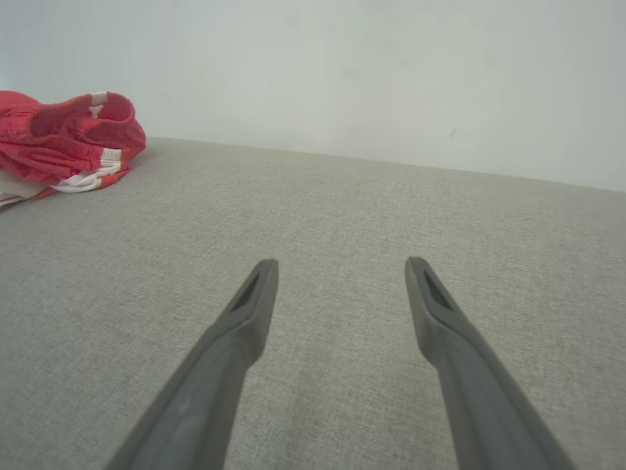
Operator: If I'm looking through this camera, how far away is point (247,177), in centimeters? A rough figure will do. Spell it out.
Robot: thirty-five centimetres
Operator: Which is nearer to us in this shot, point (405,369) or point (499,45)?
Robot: point (405,369)
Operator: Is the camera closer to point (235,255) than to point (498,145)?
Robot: yes
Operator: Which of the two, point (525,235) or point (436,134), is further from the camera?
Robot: point (436,134)
